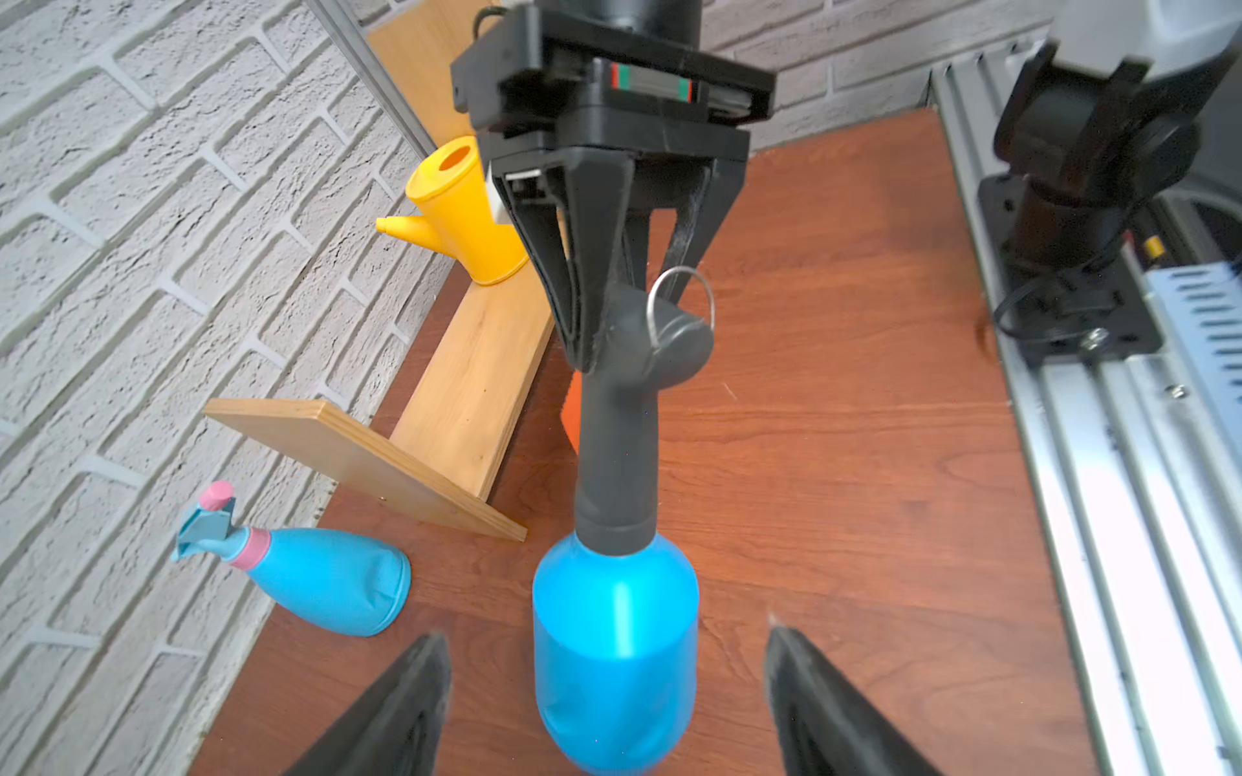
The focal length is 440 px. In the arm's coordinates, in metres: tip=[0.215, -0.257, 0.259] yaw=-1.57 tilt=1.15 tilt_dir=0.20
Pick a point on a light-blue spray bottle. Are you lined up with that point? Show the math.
Light-blue spray bottle: pixel (334, 575)
Spot straight below the gripper: (772, 711)
Error right in the image ~ -0.333 m
Error up in the image ~ 0.094 m
Image right, in the arm's axes = (cos(yaw), sin(yaw)) = (cos(-1.57), sin(-1.57)) = (0.001, -1.000)
Image up, in the arm's axes = (-sin(yaw), cos(yaw)) = (1.000, 0.001)
Move = error right * image right + error up * image up = -0.333 * (0.001, -1.000) + 0.094 * (1.000, 0.001) = (0.094, 0.333) m
Target = tip + move = (0.215, -0.257) + (0.094, 0.333) = (0.309, 0.076) m
Distance to move = sqrt(0.094**2 + 0.333**2) = 0.346 m
Lined up (within 0.02 m)? 0.346 >= 0.02, so no
